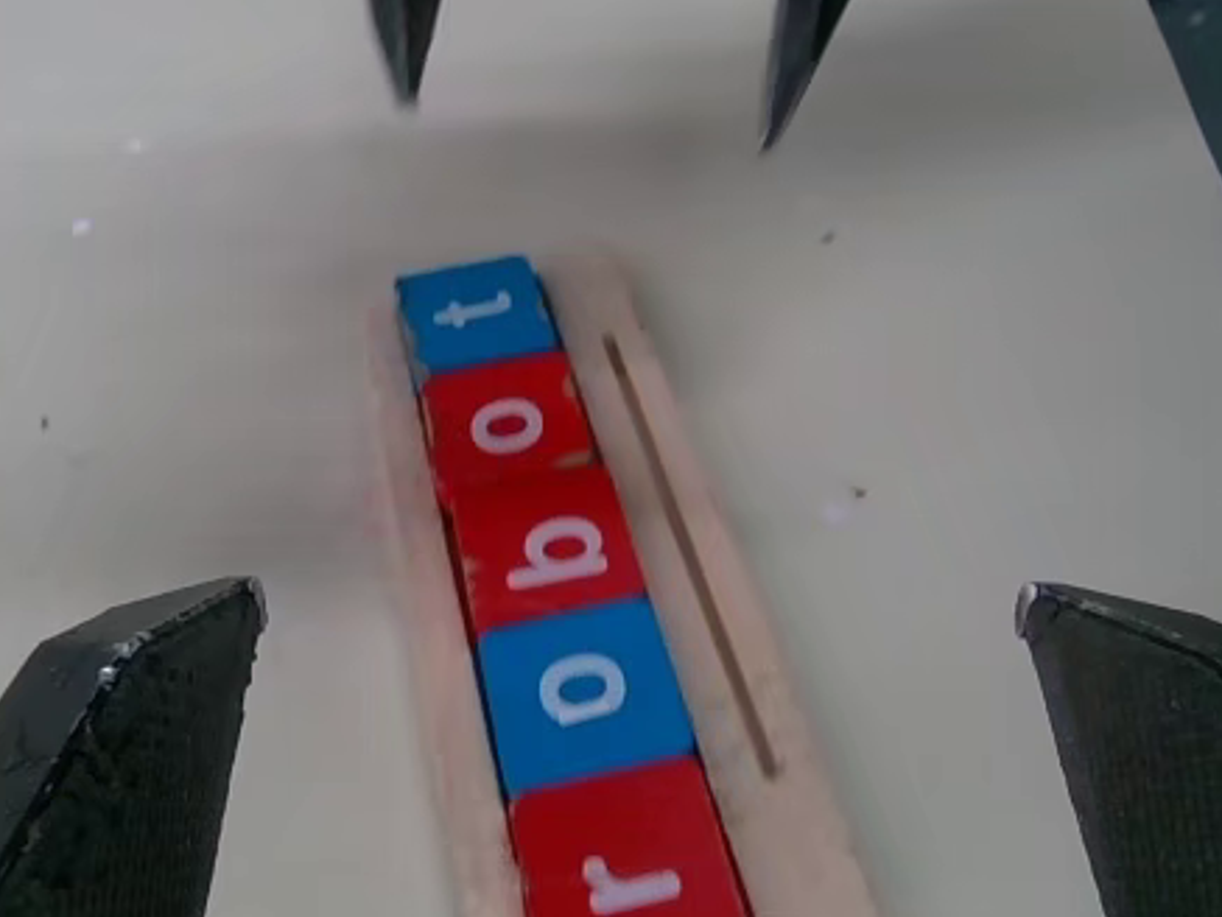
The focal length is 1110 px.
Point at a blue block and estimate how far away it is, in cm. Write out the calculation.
Pixel: (583, 691)
Edge pixels: (489, 717), (671, 672)
Size in pixels = sqrt((671 - 489)^2 + (717 - 672)^2) = 187 px
Physical size ≈ 3.0 cm
Depth = focal length * physical size / size in pixels = 1110 * 3.0 / 187 = 17.8 cm
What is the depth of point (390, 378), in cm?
23.4
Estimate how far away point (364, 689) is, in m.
0.188
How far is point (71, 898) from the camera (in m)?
0.065
